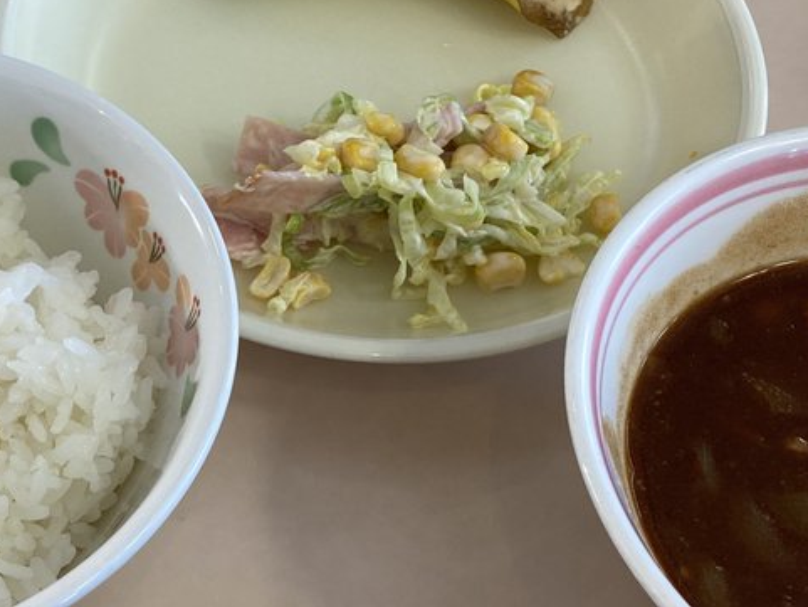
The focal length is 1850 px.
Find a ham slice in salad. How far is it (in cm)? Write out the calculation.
Position in the image: (266, 189)
Opposite edges: (230, 256), (293, 128)
Span in pixels = √((293 - 230)² + (256 - 128)²) = 143 px
True span ≈ 3.0 cm
Depth = focal length × true span / span in pixels = 1850 × 3.0 / 143 = 38.8 cm
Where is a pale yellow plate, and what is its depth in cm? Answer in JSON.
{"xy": [370, 42], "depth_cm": 44.6}
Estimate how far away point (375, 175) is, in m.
0.387
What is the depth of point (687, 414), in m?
0.339
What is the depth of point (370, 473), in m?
0.371
